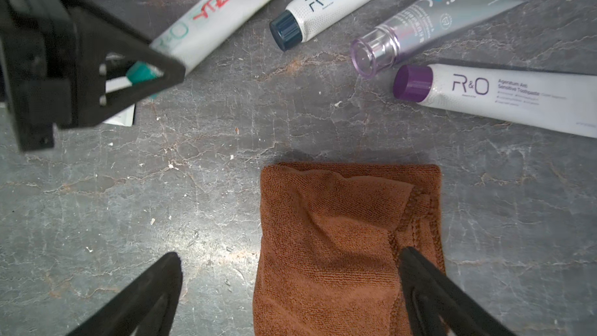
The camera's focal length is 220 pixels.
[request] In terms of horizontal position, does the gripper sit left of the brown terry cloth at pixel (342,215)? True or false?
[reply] true
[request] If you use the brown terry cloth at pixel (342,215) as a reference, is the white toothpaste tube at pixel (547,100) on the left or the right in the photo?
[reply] right
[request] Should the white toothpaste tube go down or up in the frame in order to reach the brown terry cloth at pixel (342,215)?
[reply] down
